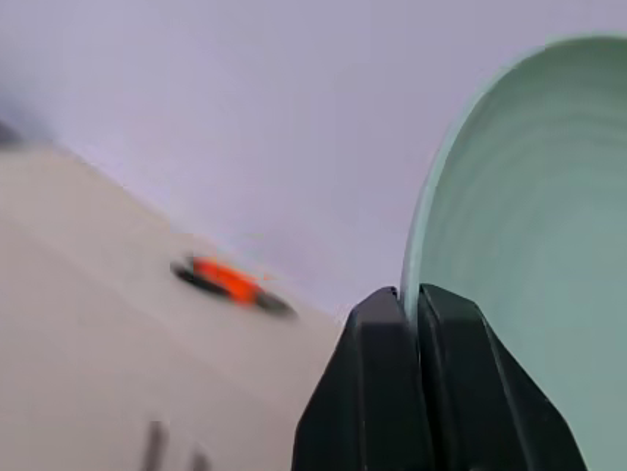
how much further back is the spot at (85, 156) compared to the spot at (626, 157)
approx. 27.9 in

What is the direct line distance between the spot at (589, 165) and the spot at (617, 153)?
approx. 0.5 in

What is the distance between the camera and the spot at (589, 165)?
approx. 5.9 in

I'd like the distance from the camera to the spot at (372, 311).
approx. 3.4 in

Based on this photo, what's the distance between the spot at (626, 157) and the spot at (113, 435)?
approx. 17.1 in

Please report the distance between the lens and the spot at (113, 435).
approx. 18.3 in

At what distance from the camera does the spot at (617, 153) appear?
approx. 6.1 in

